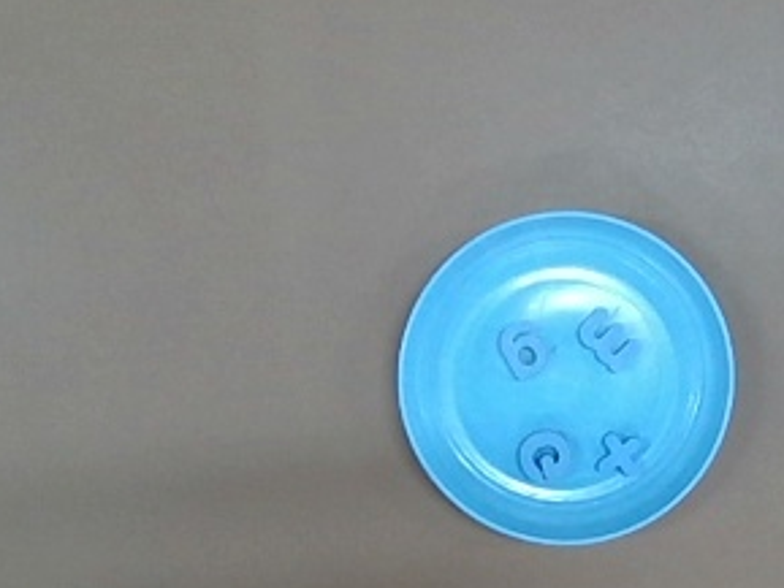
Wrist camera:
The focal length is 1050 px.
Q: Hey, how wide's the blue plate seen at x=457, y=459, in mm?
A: 199 mm
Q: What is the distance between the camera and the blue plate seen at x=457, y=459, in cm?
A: 63.6 cm
